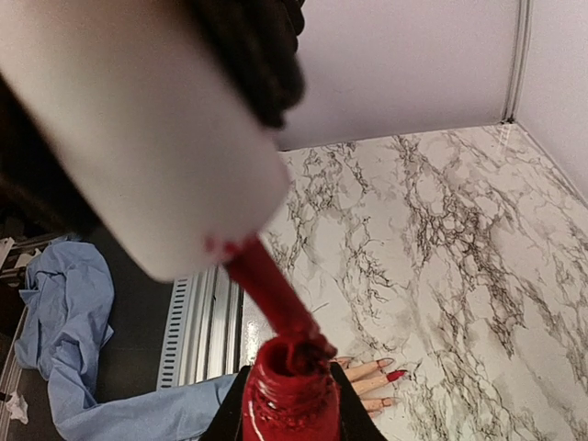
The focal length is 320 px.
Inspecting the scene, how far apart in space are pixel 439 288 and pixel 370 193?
23.6 cm

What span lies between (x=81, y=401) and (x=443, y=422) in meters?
0.498

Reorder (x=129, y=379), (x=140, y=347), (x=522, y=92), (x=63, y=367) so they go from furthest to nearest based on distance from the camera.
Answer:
1. (x=522, y=92)
2. (x=140, y=347)
3. (x=129, y=379)
4. (x=63, y=367)

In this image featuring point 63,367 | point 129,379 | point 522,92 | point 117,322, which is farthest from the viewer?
point 522,92

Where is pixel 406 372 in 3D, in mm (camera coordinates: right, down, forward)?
(158, 203, 363)

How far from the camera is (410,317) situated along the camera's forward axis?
41.5cm

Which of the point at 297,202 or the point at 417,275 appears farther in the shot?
the point at 297,202

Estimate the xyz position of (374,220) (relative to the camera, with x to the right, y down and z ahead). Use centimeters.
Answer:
(15.8, 0.4, 55.3)

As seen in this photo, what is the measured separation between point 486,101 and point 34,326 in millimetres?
1235

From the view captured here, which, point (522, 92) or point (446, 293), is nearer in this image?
point (446, 293)

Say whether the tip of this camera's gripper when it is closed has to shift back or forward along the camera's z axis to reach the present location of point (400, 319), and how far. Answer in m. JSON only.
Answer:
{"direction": "forward", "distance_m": 0.323}

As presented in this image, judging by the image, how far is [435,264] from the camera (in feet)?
1.522

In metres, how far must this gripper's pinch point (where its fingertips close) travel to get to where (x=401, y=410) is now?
0.336

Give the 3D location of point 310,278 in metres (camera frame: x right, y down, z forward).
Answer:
(0.039, 0.096, 0.496)

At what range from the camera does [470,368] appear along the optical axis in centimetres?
34.1

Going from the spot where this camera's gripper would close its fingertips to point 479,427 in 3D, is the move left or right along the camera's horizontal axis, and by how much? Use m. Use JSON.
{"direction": "right", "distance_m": 0.240}

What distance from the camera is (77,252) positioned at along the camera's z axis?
0.593m

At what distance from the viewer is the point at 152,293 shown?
538 millimetres

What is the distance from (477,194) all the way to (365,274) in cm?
29.0

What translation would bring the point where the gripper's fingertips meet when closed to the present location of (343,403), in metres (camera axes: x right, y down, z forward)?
(0.012, -0.008, -0.029)

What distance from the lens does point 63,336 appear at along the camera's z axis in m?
0.416

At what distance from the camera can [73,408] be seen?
334mm

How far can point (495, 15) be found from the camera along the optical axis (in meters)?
0.542

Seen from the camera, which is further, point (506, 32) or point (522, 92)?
point (522, 92)

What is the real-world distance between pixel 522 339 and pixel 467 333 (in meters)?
0.090

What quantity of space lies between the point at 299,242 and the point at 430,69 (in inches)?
20.93

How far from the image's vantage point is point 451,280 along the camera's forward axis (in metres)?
0.438
